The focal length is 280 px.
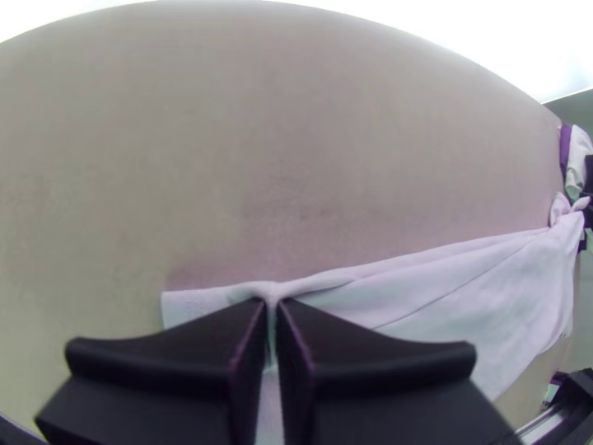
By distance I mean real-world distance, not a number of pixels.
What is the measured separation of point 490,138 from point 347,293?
241 millimetres

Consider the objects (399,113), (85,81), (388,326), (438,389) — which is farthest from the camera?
(399,113)

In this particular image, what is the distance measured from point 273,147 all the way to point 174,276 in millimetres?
80

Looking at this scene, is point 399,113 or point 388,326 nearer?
point 388,326

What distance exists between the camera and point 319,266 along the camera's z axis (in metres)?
0.148

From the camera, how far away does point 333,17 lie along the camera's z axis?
168 mm

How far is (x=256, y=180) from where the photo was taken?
13.7 cm

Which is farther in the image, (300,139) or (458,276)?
(458,276)

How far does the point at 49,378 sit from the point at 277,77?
20.7cm

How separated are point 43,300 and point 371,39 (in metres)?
0.266

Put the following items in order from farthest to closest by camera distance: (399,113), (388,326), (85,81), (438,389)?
(399,113) > (388,326) > (85,81) > (438,389)

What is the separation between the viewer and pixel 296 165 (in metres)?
0.146

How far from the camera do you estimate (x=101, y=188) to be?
0.107m

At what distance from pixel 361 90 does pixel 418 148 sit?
59 mm

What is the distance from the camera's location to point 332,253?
5.97 inches

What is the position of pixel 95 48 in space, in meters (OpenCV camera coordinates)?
(-0.106, -0.098, 0.104)

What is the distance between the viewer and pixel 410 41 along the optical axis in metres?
0.202

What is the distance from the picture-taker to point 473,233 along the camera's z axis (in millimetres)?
211

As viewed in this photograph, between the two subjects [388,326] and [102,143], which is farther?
[388,326]

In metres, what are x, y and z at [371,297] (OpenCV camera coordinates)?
(0.042, 0.041, 0.150)

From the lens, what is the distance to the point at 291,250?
0.142 meters

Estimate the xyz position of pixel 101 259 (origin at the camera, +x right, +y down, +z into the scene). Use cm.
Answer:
(-8.7, 1.7, 10.5)

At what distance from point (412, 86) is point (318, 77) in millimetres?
88
